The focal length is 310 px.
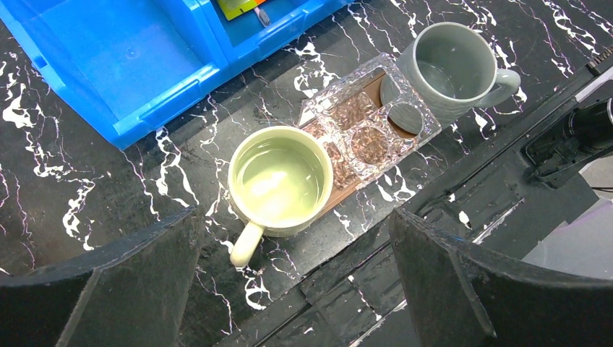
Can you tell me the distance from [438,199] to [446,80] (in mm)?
153

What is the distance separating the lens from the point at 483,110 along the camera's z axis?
0.436m

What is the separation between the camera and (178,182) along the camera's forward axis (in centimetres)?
37.3

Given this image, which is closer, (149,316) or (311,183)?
(149,316)

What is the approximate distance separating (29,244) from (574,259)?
0.663 m

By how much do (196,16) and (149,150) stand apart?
0.542 feet

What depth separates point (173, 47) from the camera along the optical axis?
404 mm

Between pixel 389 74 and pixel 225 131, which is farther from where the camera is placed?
pixel 225 131

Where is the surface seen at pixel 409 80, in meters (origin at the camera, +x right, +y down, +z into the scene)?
(0.111, -0.098, 0.318)

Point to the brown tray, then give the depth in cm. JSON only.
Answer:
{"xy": [352, 189], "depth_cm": 36.8}

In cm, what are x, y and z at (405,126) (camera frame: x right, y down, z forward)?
(10.5, -5.1, 31.3)

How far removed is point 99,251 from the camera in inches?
3.55

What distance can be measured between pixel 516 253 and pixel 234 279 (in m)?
0.356

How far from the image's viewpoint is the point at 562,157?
42.3 cm

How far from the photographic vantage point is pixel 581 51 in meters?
0.476

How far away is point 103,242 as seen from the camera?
35.0 cm

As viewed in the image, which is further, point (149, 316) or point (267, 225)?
point (267, 225)

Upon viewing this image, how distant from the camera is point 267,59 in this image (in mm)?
417
